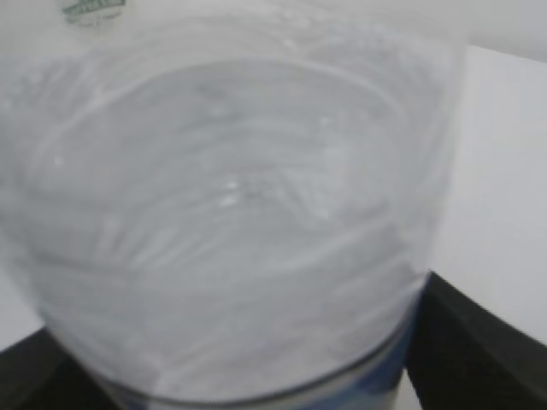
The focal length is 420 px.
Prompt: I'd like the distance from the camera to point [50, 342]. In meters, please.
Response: It's about 0.08 m away.

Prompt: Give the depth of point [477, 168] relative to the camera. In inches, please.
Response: 11 in, roughly.

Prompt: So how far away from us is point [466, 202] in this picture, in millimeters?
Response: It's about 248 mm away.

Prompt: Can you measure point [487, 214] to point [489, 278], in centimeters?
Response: Somewhere around 5 cm.

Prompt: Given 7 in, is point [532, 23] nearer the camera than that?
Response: nope

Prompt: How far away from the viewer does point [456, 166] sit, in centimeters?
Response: It's 27 cm away.

